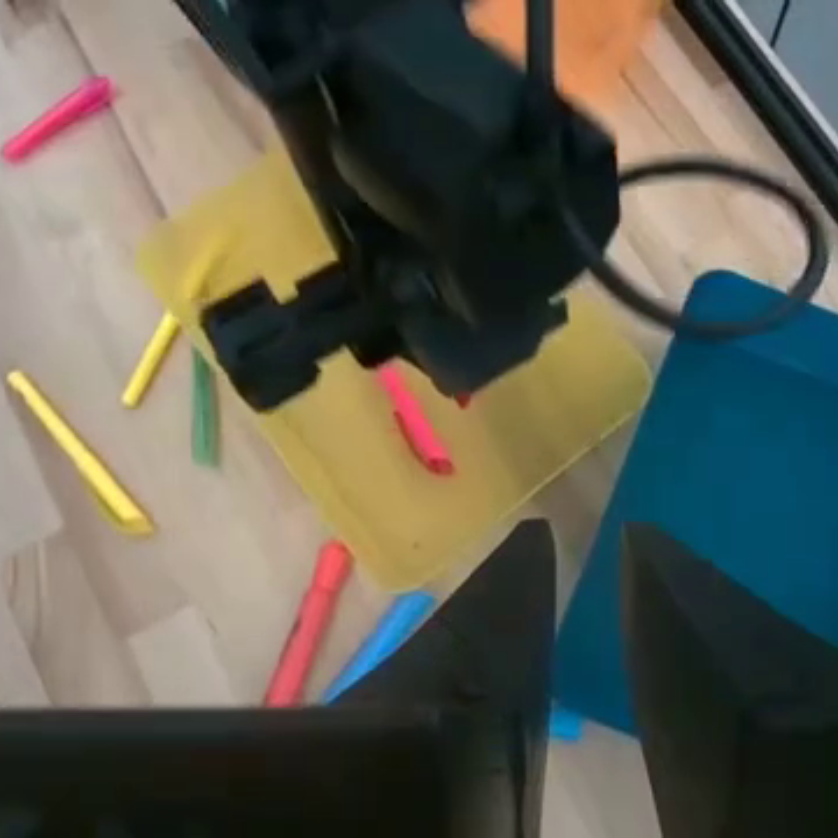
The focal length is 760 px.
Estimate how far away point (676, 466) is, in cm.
47.1
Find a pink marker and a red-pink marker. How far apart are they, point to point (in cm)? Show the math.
Pink marker: pixel (424, 443), depth ≈ 45.8 cm
Red-pink marker: pixel (89, 96), depth ≈ 51.7 cm
Offset across the image ≈ 33.8 cm
Depth offset = 51.7 − 45.8 = 5.9 cm
Distance = √(offset across the image² + depth offset²) = √(33.8² + 5.9²) = 34.3 cm
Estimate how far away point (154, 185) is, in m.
0.507
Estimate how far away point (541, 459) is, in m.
0.468
